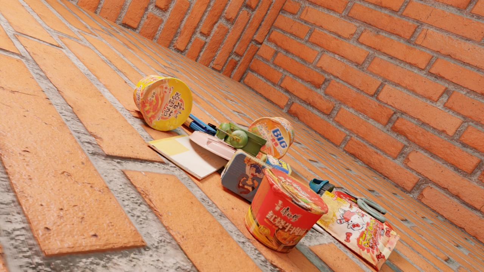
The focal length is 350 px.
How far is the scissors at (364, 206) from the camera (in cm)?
103.3
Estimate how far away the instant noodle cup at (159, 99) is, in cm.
90.3
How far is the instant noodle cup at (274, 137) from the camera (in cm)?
117.4
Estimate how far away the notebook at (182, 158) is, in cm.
83.0
